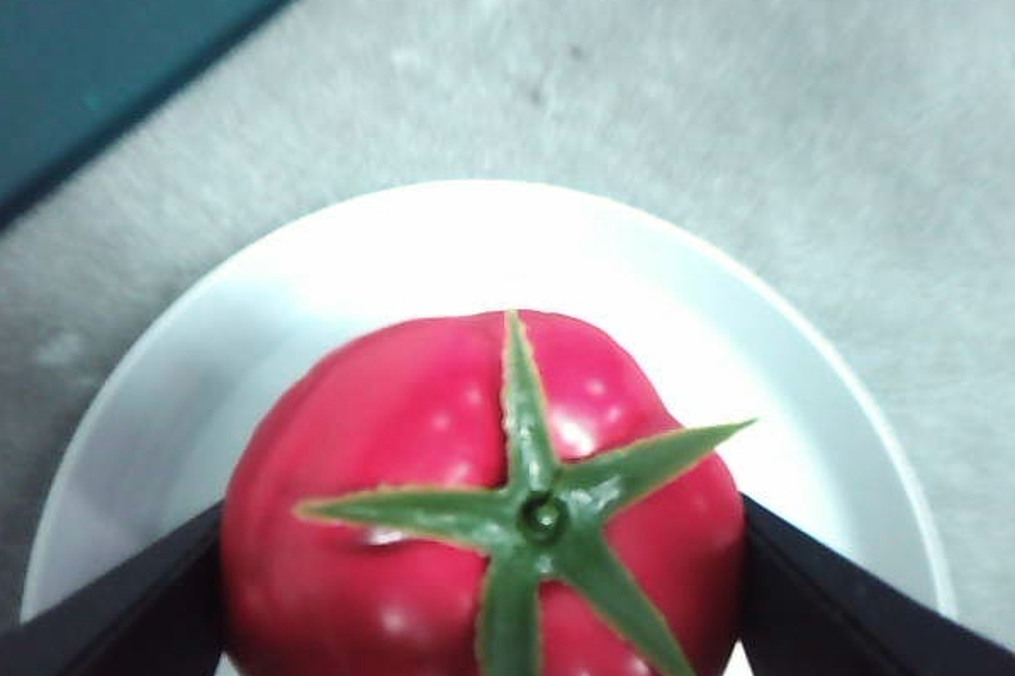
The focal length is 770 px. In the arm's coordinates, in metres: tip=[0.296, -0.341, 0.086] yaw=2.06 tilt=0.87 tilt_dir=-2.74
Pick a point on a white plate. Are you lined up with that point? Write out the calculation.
White plate: at (455, 247)
Spot straight below the gripper: (490, 514)
Offset right in the image ≈ -0.004 m
Offset up in the image ≈ 0.082 m
Image right, in the arm's axes = (cos(yaw), sin(yaw)) = (cos(2.06), sin(2.06)) = (-0.470, 0.883)
Image up, in the arm's axes = (-sin(yaw), cos(yaw)) = (-0.883, -0.470)
Move = offset right * image right + offset up * image up = -0.004 * (-0.470, 0.883) + 0.082 * (-0.883, -0.470) = (-0.071, -0.042) m
New position = tip + move = (0.296, -0.341) + (-0.071, -0.042) = (0.225, -0.383) m
Length of the move = sqrt((-0.071)^2 + (-0.042)^2) = 0.082 m
Lined up (within 0.02 m)? 0.082 >= 0.02, so no
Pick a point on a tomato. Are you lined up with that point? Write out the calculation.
Tomato: at (367, 624)
Spot straight below the gripper: (490, 514)
Offset right in the image ≈ -0.018 m
Offset up in the image ≈ -0.019 m
Image right, in the arm's axes = (cos(yaw), sin(yaw)) = (cos(2.06), sin(2.06)) = (-0.470, 0.883)
Image up, in the arm's axes = (-sin(yaw), cos(yaw)) = (-0.883, -0.470)
Move = offset right * image right + offset up * image up = -0.018 * (-0.470, 0.883) + (-0.019) * (-0.883, -0.470) = (0.025, -0.007) m
New position = tip + move = (0.296, -0.341) + (0.025, -0.007) = (0.321, -0.348) m
Length of the move = sqrt(0.025^2 + (-0.007)^2) = 0.026 m
Lined up (within 0.02 m)? 0.026 >= 0.02, so no
